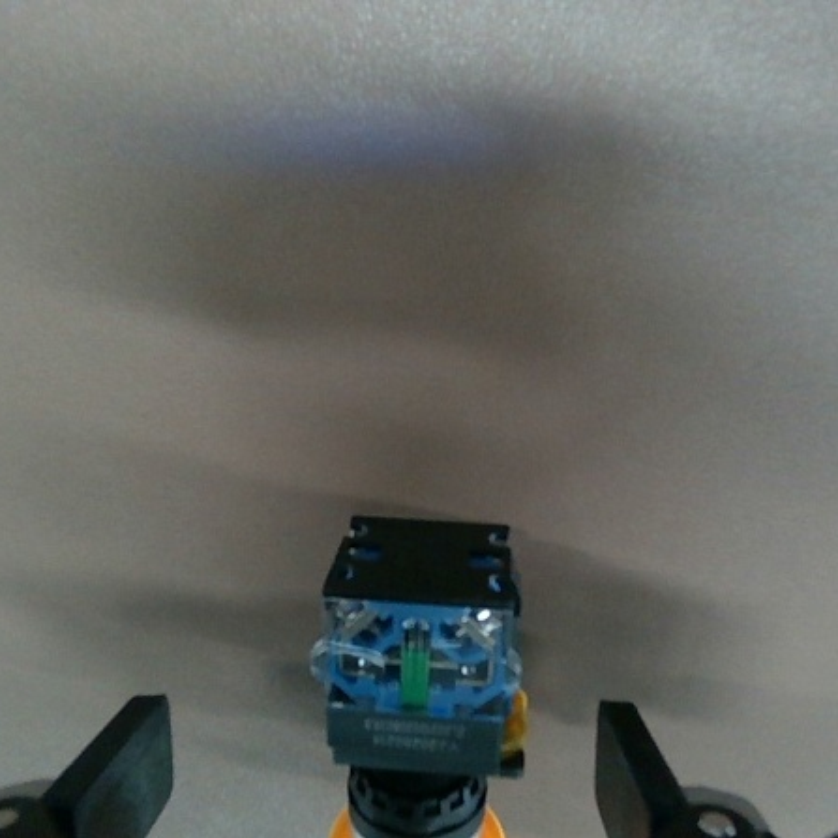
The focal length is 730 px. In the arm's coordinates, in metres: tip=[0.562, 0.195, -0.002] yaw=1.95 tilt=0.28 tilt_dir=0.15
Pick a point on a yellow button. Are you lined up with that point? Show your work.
Yellow button: at (420, 722)
Spot straight below the gripper: (390, 716)
Error right in the image: about 0.009 m
Error up in the image: about 0.023 m
Image right, in the arm's axes = (cos(yaw), sin(yaw)) = (cos(1.95), sin(1.95)) = (-0.370, 0.929)
Image up, in the arm's axes = (-sin(yaw), cos(yaw)) = (-0.929, -0.370)
Move = error right * image right + error up * image up = 0.009 * (-0.370, 0.929) + 0.023 * (-0.929, -0.370) = (-0.025, 0.000) m
New position = tip + move = (0.562, 0.195) + (-0.025, 0.000) = (0.537, 0.195) m
Distance to move = sqrt((-0.025)^2 + 0.000^2) = 0.025 m
Lined up (within 0.02 m)? 0.025 >= 0.02, so no
